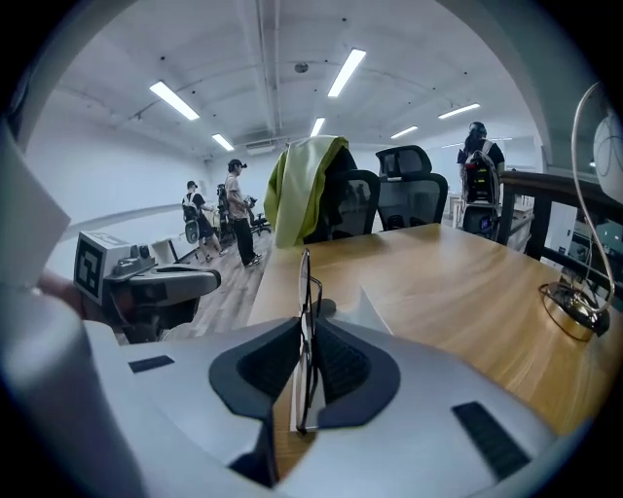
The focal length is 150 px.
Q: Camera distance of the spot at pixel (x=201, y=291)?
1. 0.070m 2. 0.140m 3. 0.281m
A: 2
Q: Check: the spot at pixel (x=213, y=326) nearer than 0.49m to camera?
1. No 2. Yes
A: 1
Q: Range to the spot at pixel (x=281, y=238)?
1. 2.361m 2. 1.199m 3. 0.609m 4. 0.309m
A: 3
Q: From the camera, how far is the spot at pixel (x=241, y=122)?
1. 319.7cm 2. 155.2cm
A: 1
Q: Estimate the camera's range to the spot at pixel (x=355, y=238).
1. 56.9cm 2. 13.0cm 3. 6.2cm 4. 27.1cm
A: 1
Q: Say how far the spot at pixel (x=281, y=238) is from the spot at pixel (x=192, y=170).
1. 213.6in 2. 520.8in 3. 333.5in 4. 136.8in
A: 1
